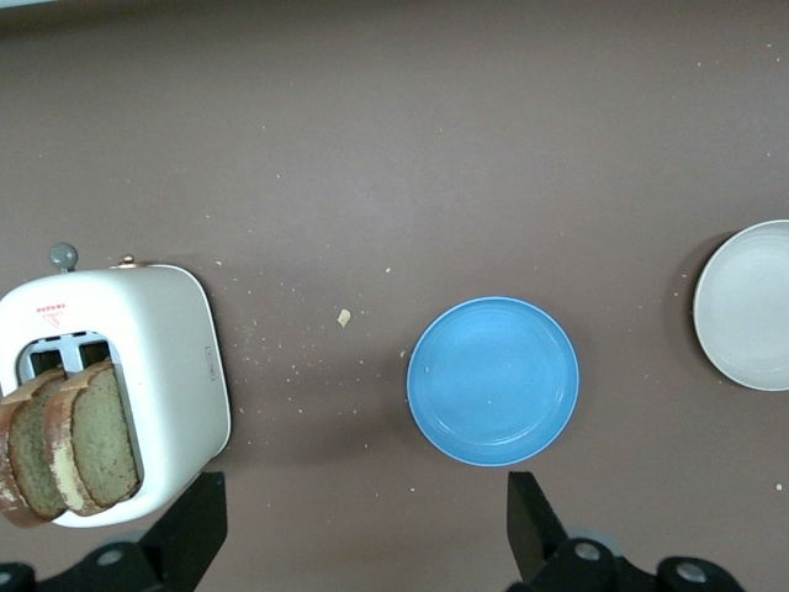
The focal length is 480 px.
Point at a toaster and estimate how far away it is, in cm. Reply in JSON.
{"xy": [141, 315], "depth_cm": 41.0}
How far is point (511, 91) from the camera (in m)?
0.543
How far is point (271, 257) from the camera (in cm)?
55.4
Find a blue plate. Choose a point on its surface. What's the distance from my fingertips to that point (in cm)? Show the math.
Where the fingertips would meet: at (368, 481), depth: about 16.4 cm
Blue plate: at (494, 364), depth: about 56.4 cm
Ahead = object depth - fingertip depth = 56.4 - 16.4 = 40.0 cm
Right of the fingertips: about 12.4 cm
Down from the fingertips: about 1.2 cm
Distance = sqrt(ahead^2 + right^2 + down^2) = sqrt(40.0^2 + 12.4^2 + 1.2^2) = 41.9 cm
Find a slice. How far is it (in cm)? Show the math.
Location: (86, 428)
Edge pixels: (72, 378), (103, 510)
Span in the image = sqrt((103 - 72)^2 + (510 - 378)^2) = 136 px
Physical span: about 10.3 cm
Depth = focal length * physical span / span in the image = 480 * 10.3 / 136 = 36.4 cm
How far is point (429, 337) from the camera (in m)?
0.552
